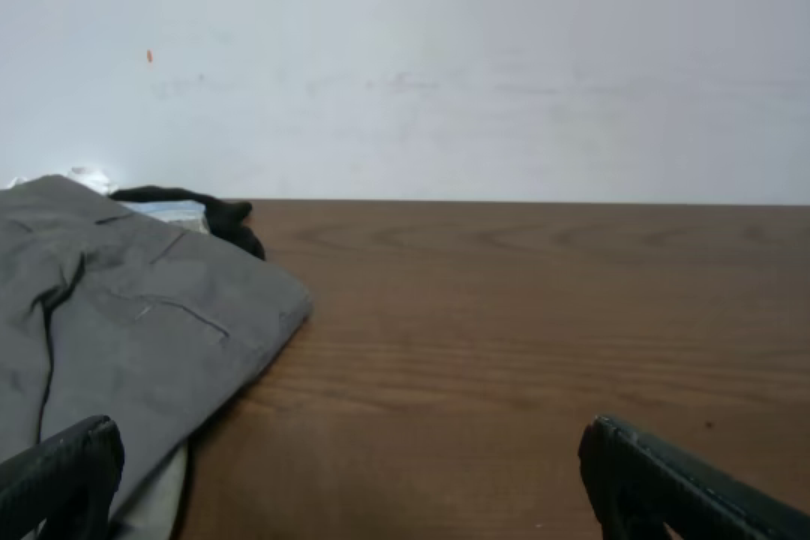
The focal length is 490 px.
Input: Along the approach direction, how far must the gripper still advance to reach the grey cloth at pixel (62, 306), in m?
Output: 0.231
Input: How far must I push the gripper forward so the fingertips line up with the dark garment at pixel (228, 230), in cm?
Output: 37.8
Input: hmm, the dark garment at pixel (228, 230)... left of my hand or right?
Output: left
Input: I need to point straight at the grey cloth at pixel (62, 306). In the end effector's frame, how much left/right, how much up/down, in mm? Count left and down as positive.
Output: [211, 105]
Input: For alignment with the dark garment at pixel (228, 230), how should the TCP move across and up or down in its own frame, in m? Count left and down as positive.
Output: [0.125, 0.104]
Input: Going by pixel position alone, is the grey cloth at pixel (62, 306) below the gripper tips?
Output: no
